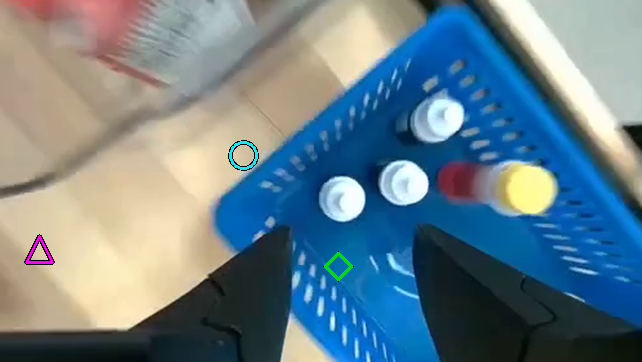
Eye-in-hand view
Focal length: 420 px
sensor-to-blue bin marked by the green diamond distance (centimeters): 19.7
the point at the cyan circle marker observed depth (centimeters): 19.9
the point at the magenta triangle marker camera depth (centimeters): 19.4
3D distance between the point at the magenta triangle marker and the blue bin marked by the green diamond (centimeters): 13.8
